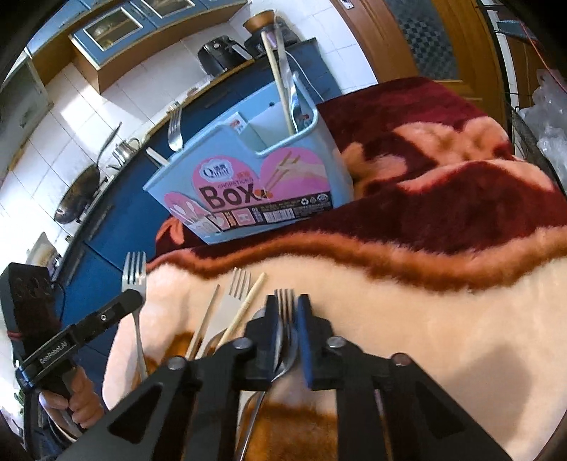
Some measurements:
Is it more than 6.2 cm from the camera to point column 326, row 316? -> yes
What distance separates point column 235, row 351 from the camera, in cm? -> From where the picture was taken, point column 235, row 351 is about 7.6 cm away.
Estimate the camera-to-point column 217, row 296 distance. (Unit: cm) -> In this image, the depth of point column 217, row 296 is roughly 18.4 cm.
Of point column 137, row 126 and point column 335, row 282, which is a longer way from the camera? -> Of point column 137, row 126 and point column 335, row 282, the camera is farther from point column 137, row 126.
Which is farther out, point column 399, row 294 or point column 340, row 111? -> Of point column 399, row 294 and point column 340, row 111, the more remote from the camera is point column 340, row 111.
